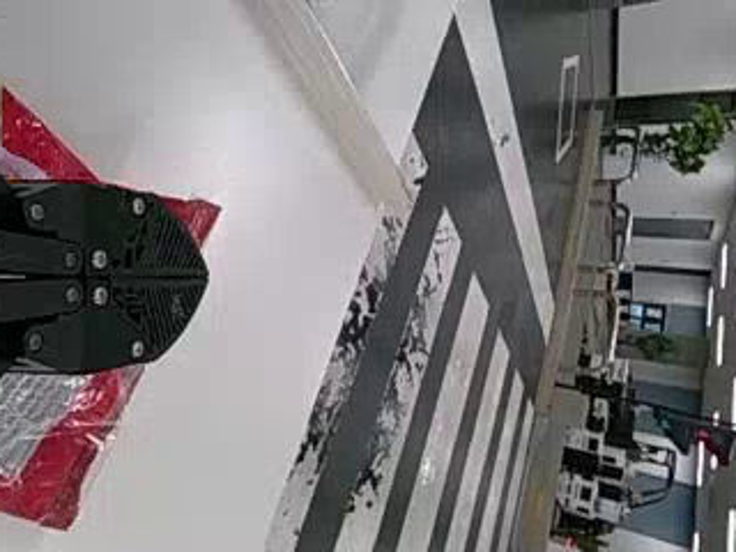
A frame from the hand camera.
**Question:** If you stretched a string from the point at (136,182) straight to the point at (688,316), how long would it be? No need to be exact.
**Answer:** 1500 cm

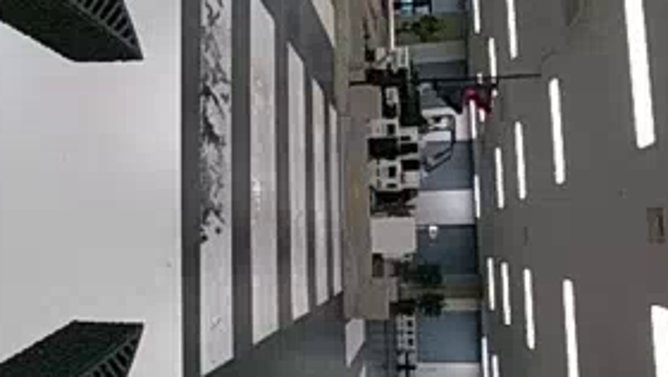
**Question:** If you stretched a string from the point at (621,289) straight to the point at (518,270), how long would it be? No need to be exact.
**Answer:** 464 cm

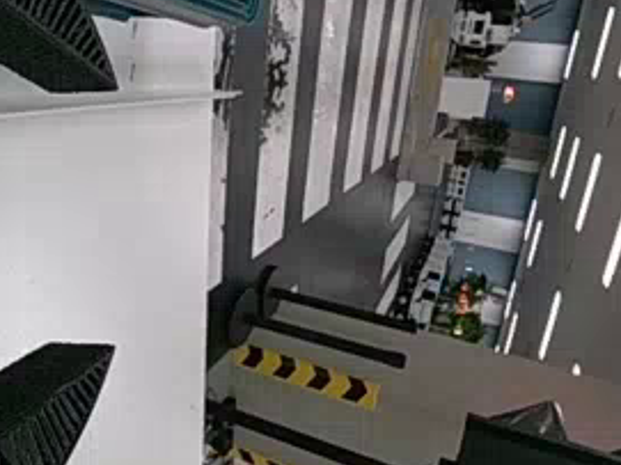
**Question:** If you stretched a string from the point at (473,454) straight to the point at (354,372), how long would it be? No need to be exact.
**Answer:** 107 cm

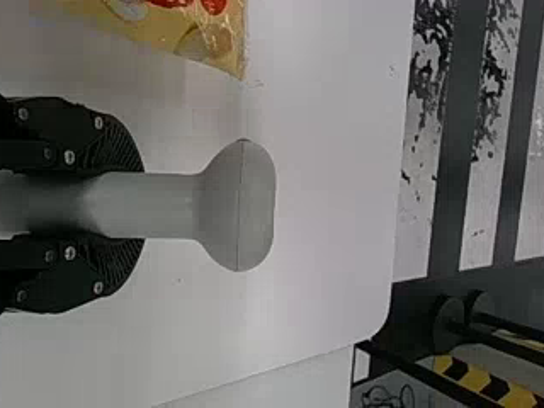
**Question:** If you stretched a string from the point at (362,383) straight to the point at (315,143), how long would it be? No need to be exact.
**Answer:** 164 cm

